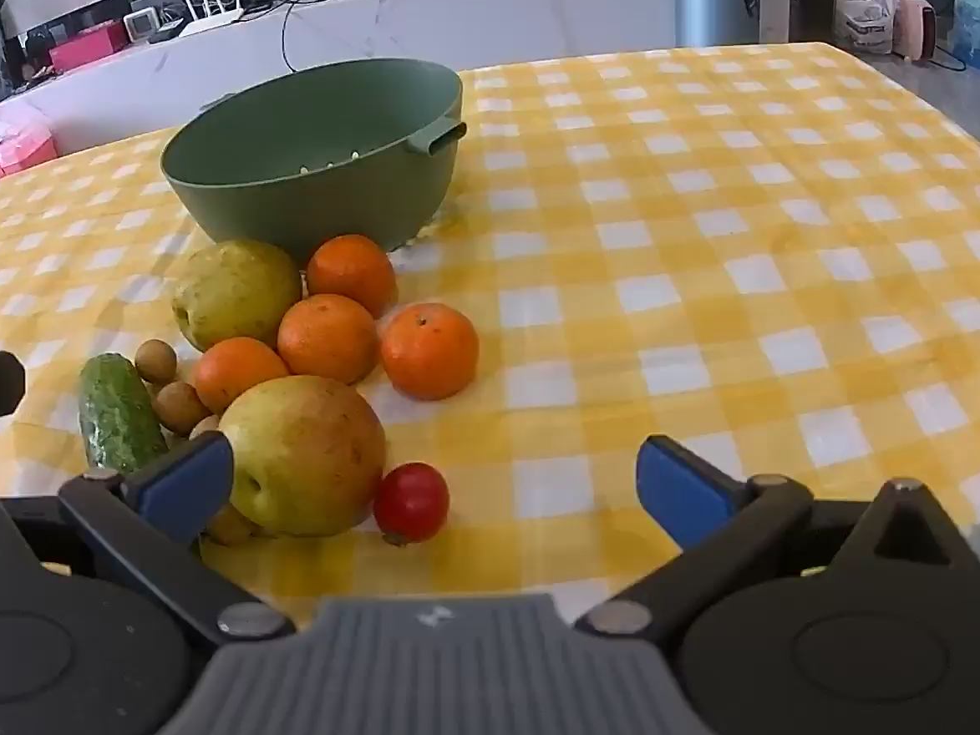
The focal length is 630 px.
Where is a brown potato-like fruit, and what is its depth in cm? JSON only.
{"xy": [179, 408], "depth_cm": 27.4}
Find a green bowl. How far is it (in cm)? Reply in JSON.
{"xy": [369, 159], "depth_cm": 31.0}
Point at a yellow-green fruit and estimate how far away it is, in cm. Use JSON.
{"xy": [235, 287], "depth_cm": 29.3}
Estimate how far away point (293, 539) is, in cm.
23.3
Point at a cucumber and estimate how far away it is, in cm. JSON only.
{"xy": [119, 423], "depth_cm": 24.8}
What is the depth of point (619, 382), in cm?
27.1
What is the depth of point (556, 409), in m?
0.267
